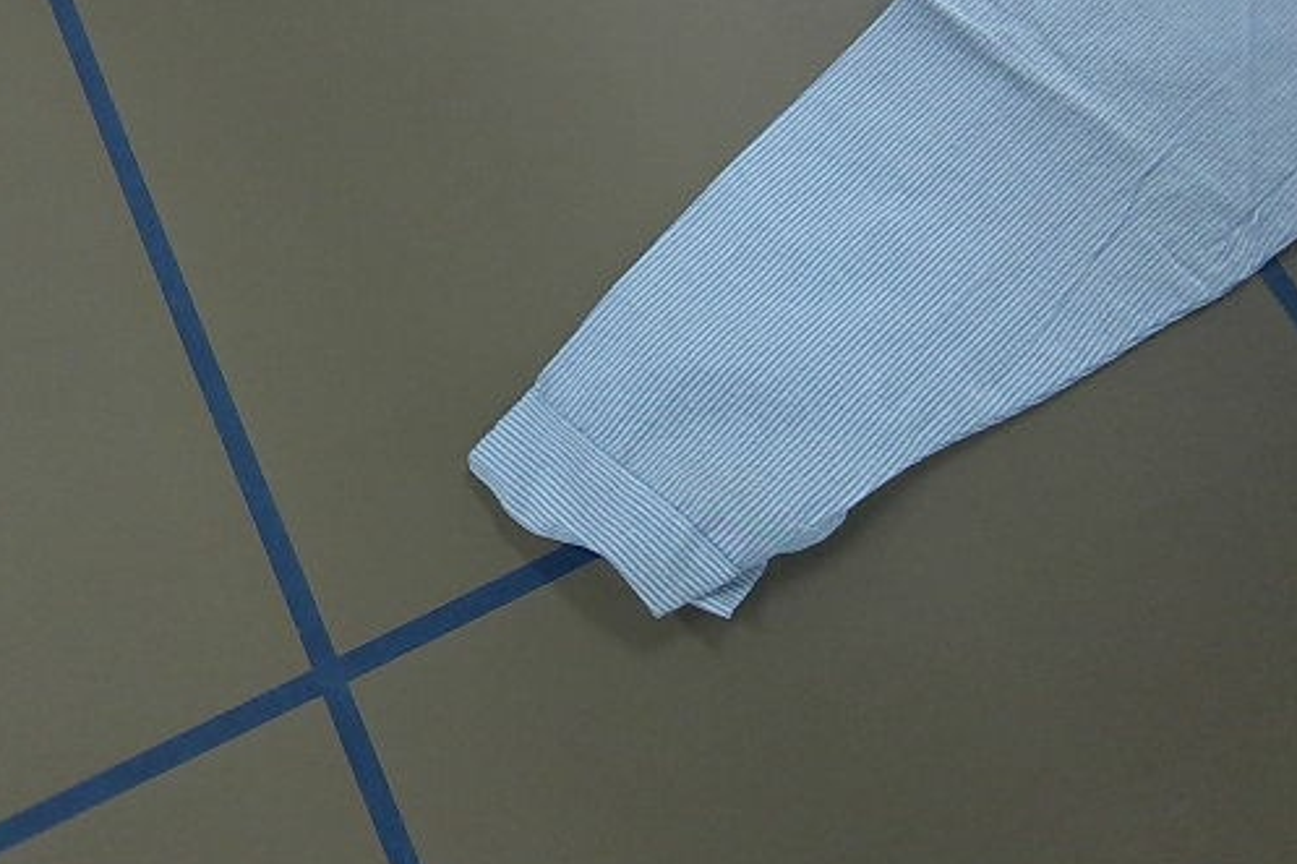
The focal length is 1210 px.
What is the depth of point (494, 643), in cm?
45.4
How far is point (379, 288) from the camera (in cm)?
50.0
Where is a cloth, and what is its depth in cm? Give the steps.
Location: (1123, 92)
Edges: (877, 22), (1160, 327)
Span in pixels = sqrt((1160 - 877)^2 + (327 - 22)^2) = 416 px
Real span: about 17.1 cm
Distance = focal length * real span / span in pixels = 1210 * 17.1 / 416 = 49.7 cm
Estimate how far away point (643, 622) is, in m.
0.454
